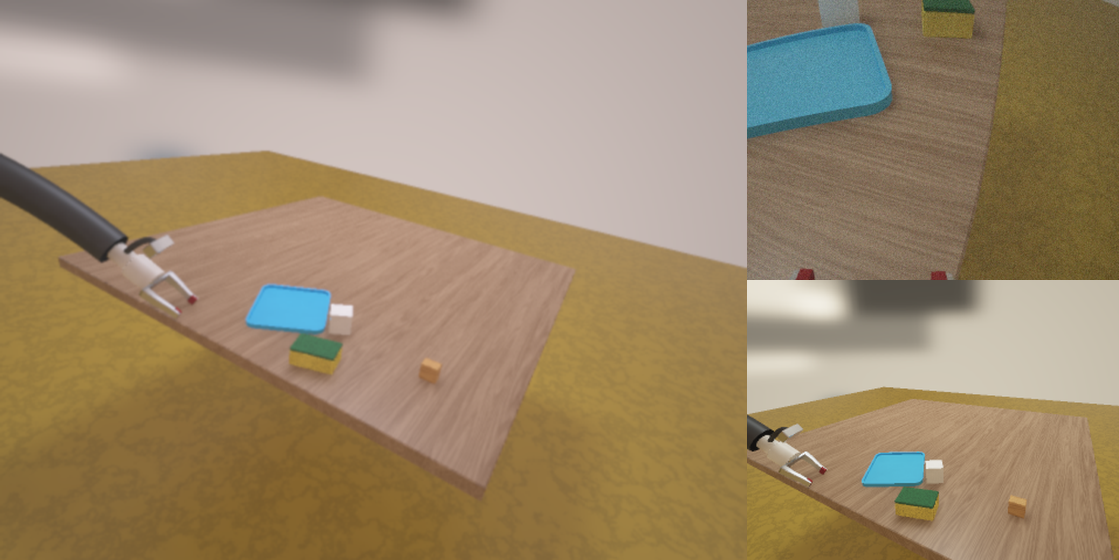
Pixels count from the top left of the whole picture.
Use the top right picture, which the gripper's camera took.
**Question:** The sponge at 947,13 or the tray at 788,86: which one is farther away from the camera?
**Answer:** sponge

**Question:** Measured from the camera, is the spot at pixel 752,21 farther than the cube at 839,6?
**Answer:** yes

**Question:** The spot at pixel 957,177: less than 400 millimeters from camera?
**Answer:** yes

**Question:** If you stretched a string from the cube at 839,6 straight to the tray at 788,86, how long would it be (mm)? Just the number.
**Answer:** 137

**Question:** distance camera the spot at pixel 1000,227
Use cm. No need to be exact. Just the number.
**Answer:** 86

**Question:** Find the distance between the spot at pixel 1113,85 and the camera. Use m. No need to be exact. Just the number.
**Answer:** 1.62

